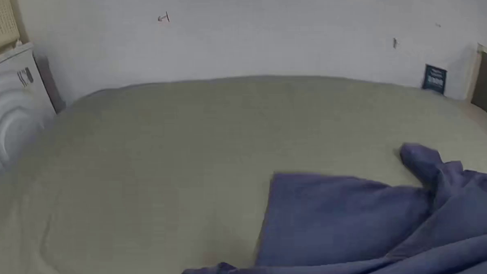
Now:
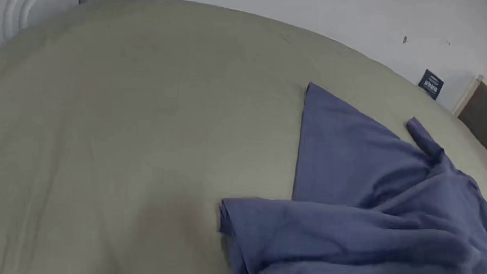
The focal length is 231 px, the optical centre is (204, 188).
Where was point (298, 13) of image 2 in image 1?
[274, 58]
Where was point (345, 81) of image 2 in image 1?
[342, 158]
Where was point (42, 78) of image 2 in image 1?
[13, 267]
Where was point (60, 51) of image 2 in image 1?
[25, 219]
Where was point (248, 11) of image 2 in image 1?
[222, 73]
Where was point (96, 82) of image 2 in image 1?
out of view
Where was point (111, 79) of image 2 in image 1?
out of view
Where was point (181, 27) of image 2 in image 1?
[140, 146]
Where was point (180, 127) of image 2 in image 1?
out of view
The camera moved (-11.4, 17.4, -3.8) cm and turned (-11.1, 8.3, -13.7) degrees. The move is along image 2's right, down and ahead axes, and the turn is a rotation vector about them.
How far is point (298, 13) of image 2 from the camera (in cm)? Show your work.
Match in image 1: (274, 58)
Lens distortion: too large to triangulate
Depth ~ 77.8 cm
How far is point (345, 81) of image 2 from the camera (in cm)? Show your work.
Match in image 1: (342, 158)
Lens distortion: too large to triangulate
Depth ~ 43.5 cm
